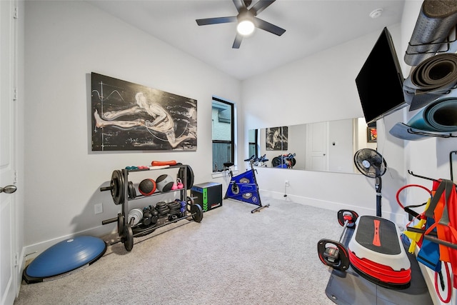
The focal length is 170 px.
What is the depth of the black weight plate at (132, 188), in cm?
217.2
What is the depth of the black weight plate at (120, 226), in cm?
206.4
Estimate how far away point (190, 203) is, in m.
2.817
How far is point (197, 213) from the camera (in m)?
2.727
